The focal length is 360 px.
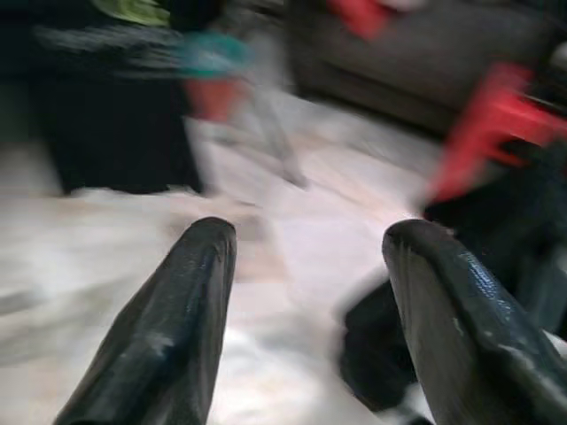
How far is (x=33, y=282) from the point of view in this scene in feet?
3.174

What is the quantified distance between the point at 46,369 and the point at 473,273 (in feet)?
3.464

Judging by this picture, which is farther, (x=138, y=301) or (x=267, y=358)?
(x=267, y=358)

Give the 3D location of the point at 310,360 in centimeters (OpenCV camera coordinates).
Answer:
(6.0, 37.4, 89.2)

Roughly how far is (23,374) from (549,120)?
1421 mm

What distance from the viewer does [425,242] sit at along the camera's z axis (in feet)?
0.263

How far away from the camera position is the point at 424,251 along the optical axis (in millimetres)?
77

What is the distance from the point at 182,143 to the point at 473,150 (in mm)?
779

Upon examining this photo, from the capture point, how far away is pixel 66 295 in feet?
3.108

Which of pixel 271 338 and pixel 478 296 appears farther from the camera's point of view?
pixel 271 338

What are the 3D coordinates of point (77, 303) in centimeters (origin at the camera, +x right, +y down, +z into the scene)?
(-54.9, 24.2, 93.5)

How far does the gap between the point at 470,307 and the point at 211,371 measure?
5.1cm

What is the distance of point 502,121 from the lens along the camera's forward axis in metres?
0.930

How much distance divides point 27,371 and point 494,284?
42.59 inches

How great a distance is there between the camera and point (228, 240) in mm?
85

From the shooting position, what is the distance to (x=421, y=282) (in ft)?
0.251

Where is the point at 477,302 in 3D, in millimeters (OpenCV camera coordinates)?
(33, 16, 61)

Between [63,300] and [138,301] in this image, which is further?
[63,300]

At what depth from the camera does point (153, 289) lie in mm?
62

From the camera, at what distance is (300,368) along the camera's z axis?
0.880 m
